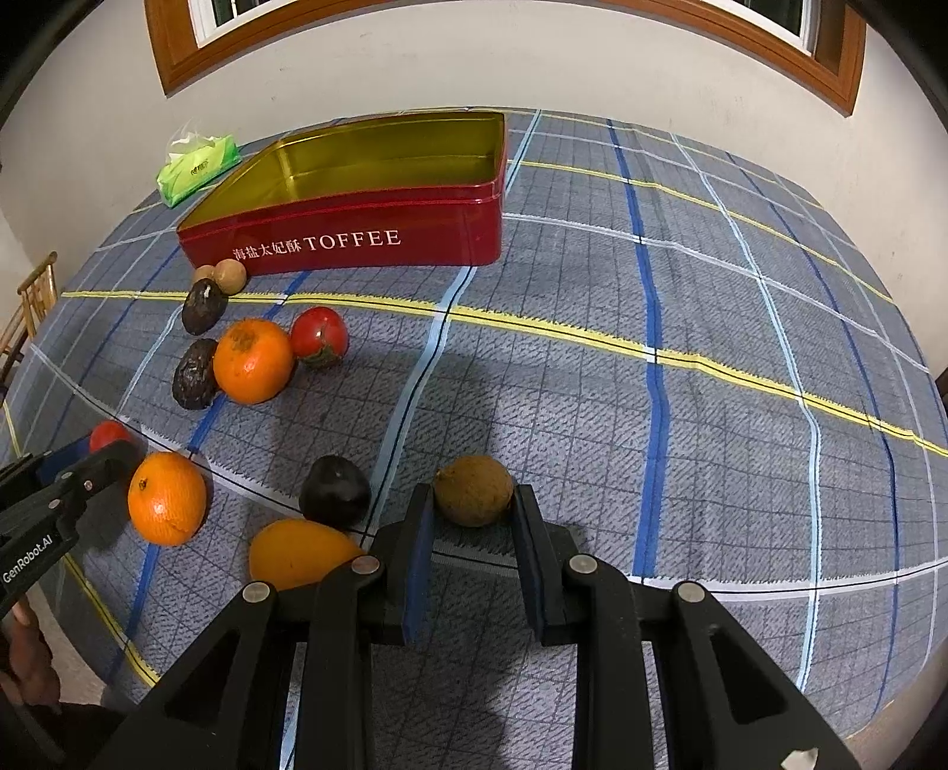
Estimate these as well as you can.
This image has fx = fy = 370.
required jaw opening for the small brown fruit at column 472, row 487: 0.025 meters
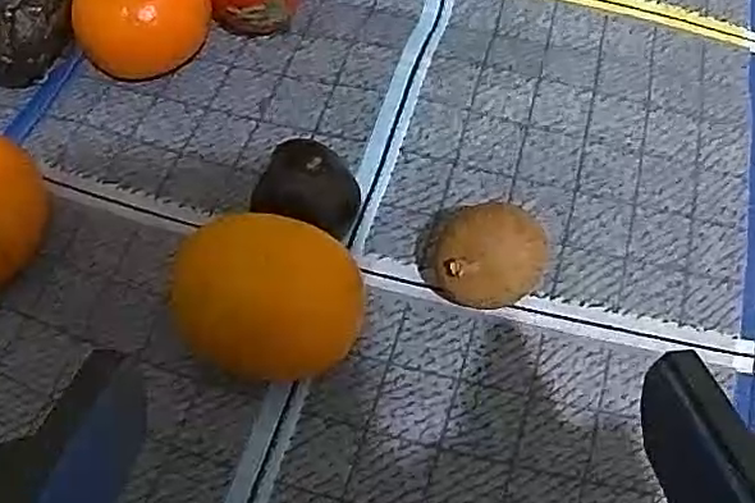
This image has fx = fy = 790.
required jaw opening for the brown fruit at column 488, row 251: 0.029 meters
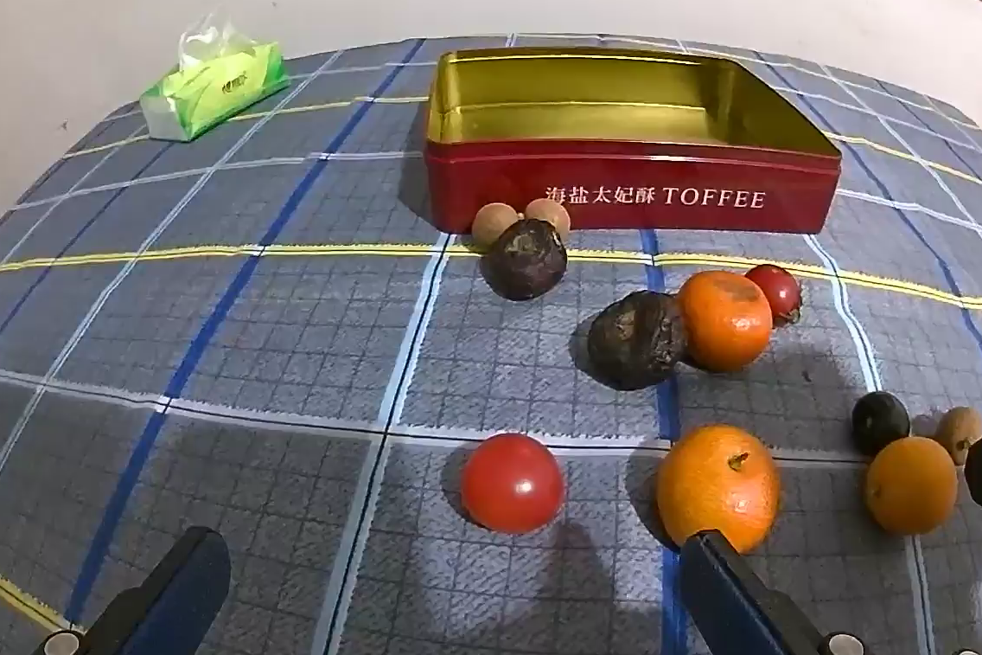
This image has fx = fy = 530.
required jaw opening for the red tomato at column 510, row 483: 0.031 meters
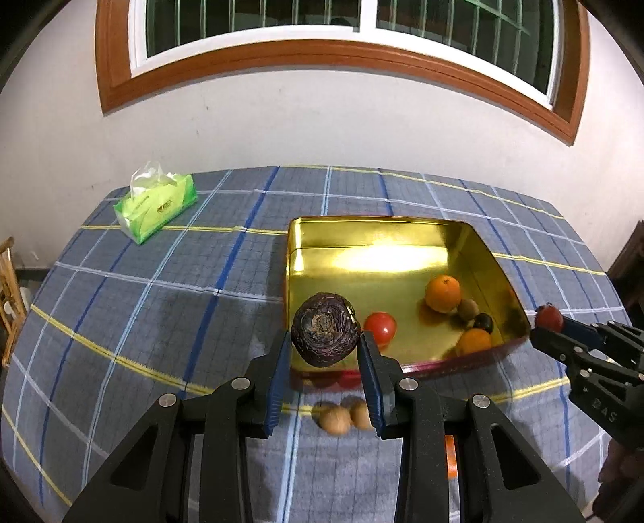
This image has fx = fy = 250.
required jaw opening for the dark wrinkled fruit at column 325, row 329: 0.033 meters
